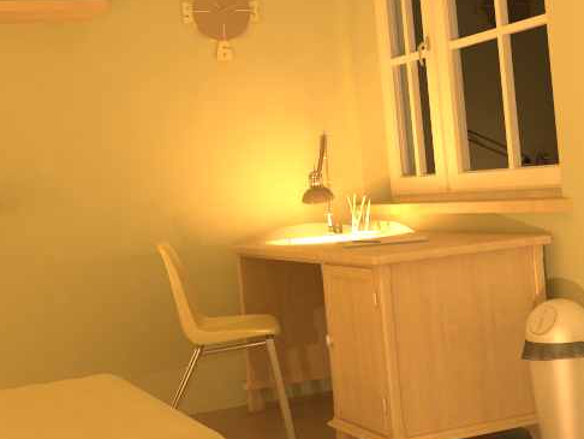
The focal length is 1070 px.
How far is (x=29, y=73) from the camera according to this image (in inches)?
174

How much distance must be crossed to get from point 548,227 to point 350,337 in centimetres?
78

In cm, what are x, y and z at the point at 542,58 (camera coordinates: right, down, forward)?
(91, -59, 387)

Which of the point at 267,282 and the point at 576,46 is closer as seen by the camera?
the point at 576,46

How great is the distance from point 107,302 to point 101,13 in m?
1.22

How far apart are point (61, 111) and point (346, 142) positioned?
1.34 m

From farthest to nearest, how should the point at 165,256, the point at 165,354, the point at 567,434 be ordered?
the point at 165,354
the point at 165,256
the point at 567,434

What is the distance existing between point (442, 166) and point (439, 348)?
4.01ft

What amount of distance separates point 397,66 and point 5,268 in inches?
76.9

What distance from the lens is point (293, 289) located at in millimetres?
4713

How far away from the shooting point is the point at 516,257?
3628mm

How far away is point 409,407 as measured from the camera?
3.47 m

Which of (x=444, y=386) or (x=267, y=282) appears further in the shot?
(x=267, y=282)

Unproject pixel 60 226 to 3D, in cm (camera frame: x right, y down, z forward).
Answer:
(-97, 3, 449)

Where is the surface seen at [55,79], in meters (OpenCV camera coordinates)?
(-1.00, -0.59, 4.47)

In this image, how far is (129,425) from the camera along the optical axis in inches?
103

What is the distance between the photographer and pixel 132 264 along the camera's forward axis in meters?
4.61

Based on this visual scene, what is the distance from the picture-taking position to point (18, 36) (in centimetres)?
441

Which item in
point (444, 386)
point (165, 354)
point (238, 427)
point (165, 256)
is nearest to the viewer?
point (444, 386)

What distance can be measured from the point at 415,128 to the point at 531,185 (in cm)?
90

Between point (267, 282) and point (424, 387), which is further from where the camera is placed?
point (267, 282)

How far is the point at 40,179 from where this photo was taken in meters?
4.45

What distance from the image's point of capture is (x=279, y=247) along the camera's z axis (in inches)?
168
